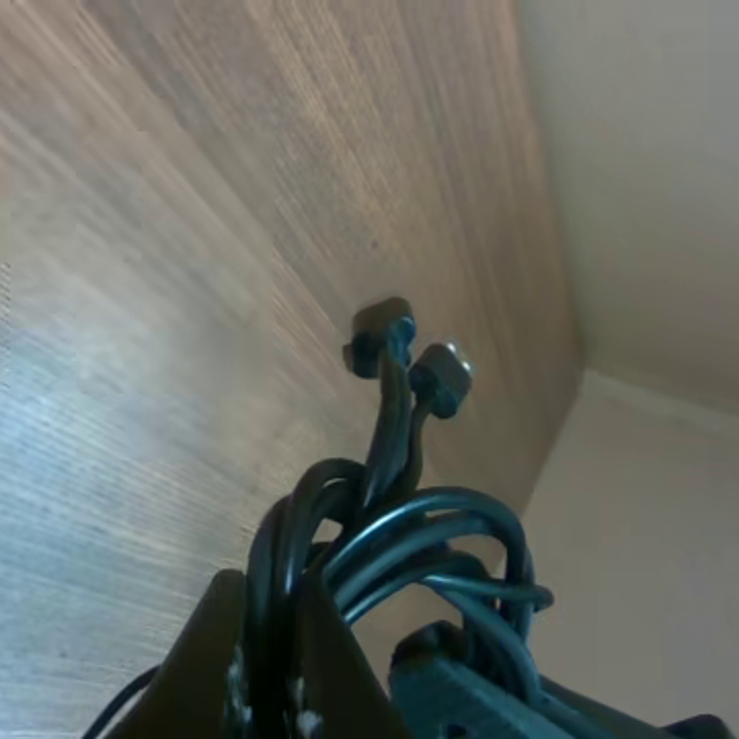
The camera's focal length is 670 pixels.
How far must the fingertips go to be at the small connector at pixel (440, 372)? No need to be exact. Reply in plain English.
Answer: Around 3 inches, I'd say.
